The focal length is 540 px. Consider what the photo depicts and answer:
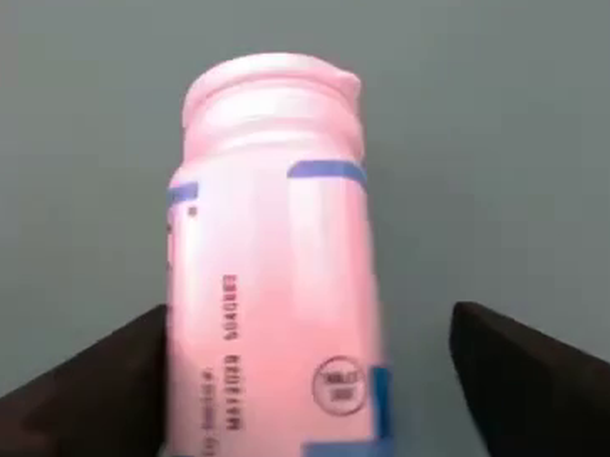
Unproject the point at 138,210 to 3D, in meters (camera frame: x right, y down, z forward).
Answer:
(-0.045, -0.005, 0.144)

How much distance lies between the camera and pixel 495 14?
5.72 inches

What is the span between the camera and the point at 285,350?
0.077 meters

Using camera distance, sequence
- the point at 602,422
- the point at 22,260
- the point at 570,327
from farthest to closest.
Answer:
the point at 22,260 > the point at 570,327 > the point at 602,422

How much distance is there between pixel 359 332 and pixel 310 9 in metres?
0.107

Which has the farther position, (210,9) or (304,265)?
(210,9)

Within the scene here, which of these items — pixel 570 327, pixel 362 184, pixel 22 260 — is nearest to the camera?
pixel 362 184

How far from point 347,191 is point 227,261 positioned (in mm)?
24

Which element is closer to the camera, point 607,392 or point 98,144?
point 607,392

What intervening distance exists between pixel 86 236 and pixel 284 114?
79 mm

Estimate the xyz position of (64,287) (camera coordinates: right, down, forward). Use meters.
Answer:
(-0.065, 0.016, 0.141)

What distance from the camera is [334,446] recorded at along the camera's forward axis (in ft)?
0.242

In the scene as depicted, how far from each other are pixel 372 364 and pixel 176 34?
0.398 feet

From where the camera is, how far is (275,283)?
0.080 metres

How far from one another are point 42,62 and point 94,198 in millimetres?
52

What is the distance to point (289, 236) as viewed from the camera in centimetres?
8.4

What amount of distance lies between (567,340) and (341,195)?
66mm

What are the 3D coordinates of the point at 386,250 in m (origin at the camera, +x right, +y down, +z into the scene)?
(0.019, 0.005, 0.132)

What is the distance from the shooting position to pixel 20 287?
0.143 m

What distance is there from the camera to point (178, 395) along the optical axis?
0.260 feet

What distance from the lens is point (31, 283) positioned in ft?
0.469

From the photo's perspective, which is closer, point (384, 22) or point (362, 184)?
point (362, 184)

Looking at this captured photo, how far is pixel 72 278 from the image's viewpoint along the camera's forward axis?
142mm
